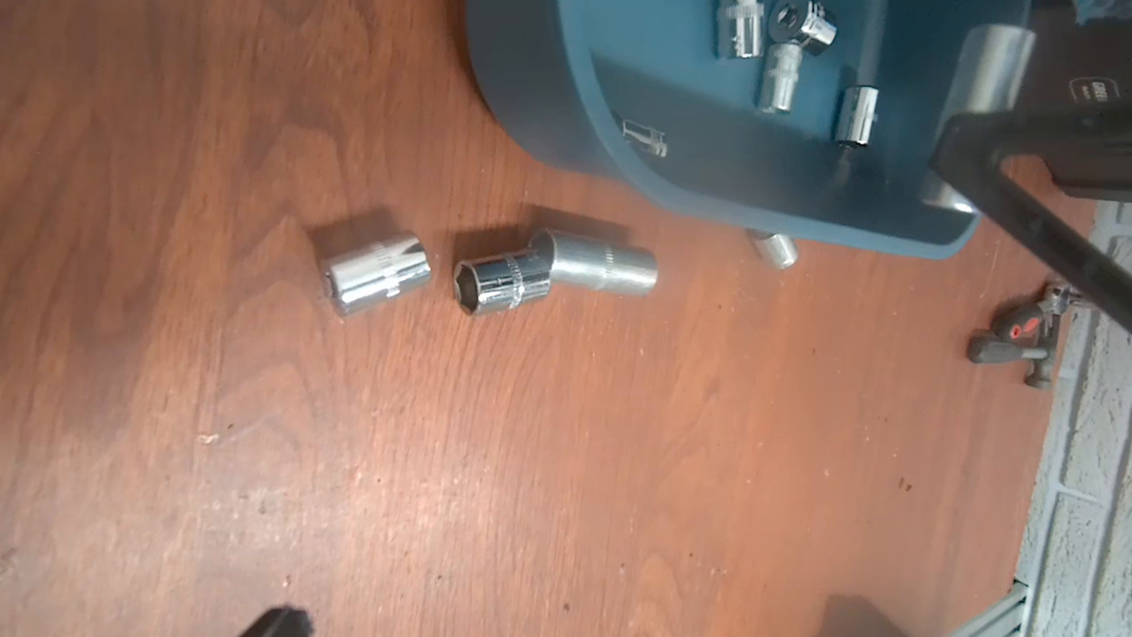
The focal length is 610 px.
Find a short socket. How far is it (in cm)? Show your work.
Location: (374, 273)
Edges: (329, 290), (426, 255)
Size in the image = sqrt((426 - 329)^2 + (290 - 255)^2) = 103 px
Real size ≈ 2.6 cm
Depth = focal length * real size / size in the image = 610 * 2.6 / 103 = 15.4 cm
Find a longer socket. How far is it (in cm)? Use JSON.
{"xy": [606, 266], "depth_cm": 20.5}
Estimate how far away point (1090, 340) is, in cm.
63.8
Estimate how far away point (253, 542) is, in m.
0.165
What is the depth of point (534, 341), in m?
0.213
